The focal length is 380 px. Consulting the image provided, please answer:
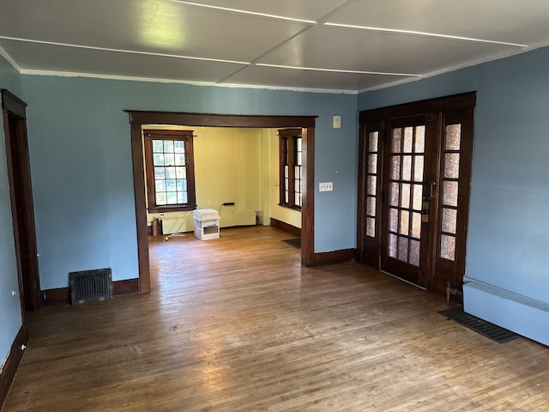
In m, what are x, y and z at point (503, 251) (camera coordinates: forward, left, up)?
(3.60, -2.19, -0.43)

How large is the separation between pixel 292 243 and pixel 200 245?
173 centimetres

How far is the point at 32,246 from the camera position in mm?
3998

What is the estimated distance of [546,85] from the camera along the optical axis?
3180 millimetres

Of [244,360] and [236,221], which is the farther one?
[236,221]

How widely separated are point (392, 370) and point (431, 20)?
8.36 ft

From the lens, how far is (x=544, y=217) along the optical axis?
10.7 ft

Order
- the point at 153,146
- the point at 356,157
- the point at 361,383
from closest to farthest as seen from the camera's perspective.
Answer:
the point at 361,383, the point at 356,157, the point at 153,146

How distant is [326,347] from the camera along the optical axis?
328cm

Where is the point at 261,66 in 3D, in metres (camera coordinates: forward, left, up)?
(3.85, 0.14, 1.42)

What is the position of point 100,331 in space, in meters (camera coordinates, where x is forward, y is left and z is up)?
(3.60, 1.66, -1.20)

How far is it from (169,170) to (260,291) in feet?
14.6

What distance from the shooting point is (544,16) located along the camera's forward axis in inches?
98.3

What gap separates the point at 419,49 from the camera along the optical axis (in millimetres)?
3268

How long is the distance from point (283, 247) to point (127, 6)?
5012 millimetres

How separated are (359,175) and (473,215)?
195 cm

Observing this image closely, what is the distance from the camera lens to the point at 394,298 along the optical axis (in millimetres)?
4344

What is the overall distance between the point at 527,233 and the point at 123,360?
12.0ft

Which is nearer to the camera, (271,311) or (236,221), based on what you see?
(271,311)

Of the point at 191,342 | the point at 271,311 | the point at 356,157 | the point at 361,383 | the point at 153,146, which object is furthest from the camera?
the point at 153,146

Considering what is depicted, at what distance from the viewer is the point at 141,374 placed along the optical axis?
9.48 feet

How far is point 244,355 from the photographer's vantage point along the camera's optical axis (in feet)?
10.3

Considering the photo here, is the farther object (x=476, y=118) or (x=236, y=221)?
(x=236, y=221)
